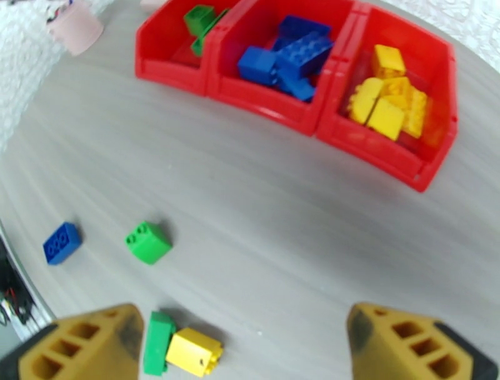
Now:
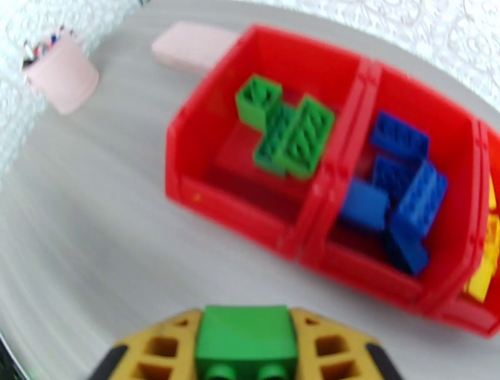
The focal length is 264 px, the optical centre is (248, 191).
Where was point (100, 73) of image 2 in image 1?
[104, 26]
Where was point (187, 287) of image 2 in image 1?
[142, 133]
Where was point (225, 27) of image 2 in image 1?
out of view
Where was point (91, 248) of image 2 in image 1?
[86, 127]
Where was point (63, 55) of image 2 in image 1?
[77, 13]
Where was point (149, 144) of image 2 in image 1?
[133, 58]
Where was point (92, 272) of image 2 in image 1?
[83, 142]
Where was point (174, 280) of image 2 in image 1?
[135, 131]
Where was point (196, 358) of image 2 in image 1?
on the gripper
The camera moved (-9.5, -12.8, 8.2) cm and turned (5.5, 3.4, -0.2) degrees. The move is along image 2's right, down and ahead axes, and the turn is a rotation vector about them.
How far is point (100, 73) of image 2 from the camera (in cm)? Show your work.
Match in image 1: (104, 26)
Lens distortion: too large to triangulate
Depth ≈ 34.0 cm
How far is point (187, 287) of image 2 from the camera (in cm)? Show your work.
Match in image 1: (142, 133)
Lens distortion: too large to triangulate
Depth ≈ 21.7 cm
